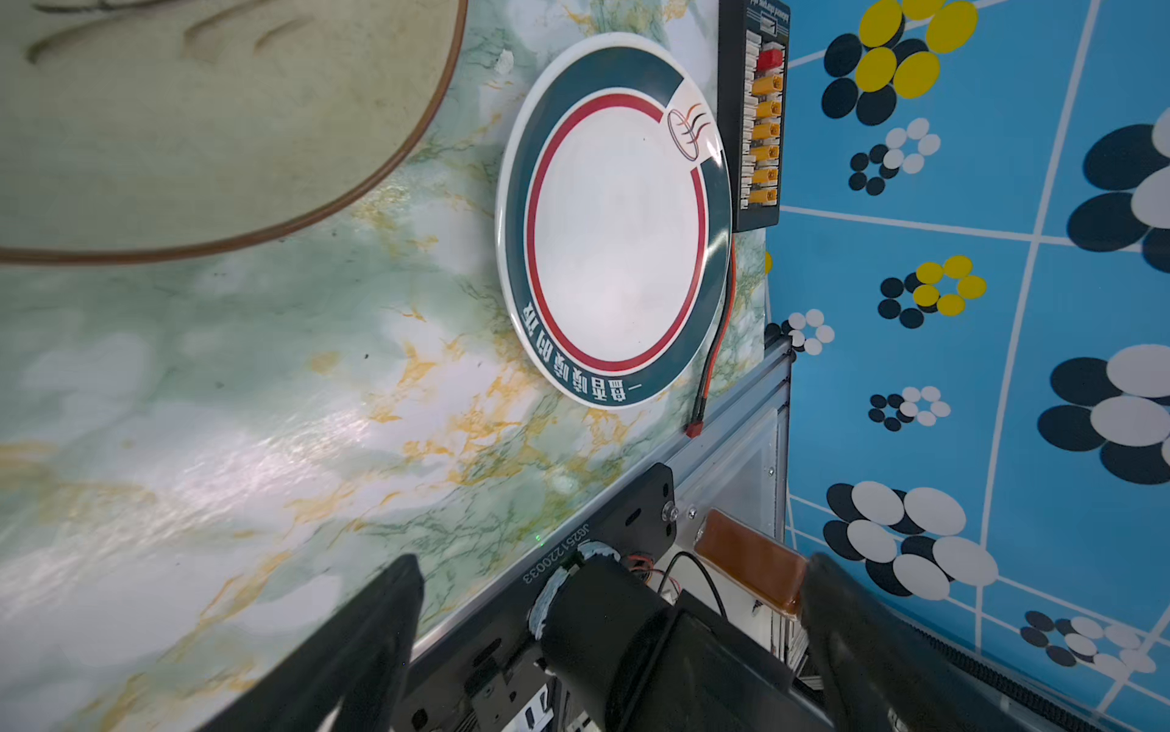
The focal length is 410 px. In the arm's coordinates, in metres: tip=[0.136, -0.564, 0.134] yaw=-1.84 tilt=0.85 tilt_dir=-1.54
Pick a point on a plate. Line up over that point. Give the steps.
Plate: at (615, 191)
Going straight down, the gripper lands at: (406, 428)
Offset right in the picture ≈ 0.121 m
Offset up in the picture ≈ 0.094 m
Picture right, in the arm's axes = (cos(yaw), sin(yaw)) = (cos(-1.84), sin(-1.84)) = (-0.266, -0.964)
Picture up, in the arm's axes = (-sin(yaw), cos(yaw)) = (0.964, -0.266)
Move = offset right × picture right + offset up × picture up = 0.121 × (-0.266, -0.964) + 0.094 × (0.964, -0.266) = (0.058, -0.142) m
Target = tip + move = (0.136, -0.564) + (0.058, -0.142) = (0.194, -0.706) m
Length of the move = √(0.058² + (-0.142)²) = 0.153 m
Lined up to begin with (within 0.02 m)? 0.153 ≥ 0.02, so no
